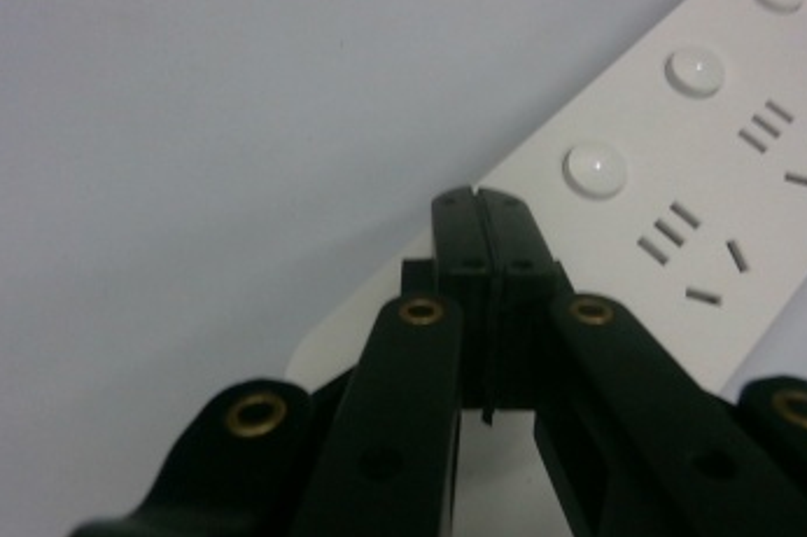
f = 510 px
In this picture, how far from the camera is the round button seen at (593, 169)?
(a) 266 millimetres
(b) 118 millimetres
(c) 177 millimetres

(b)

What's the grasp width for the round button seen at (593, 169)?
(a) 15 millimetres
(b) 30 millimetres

(a)

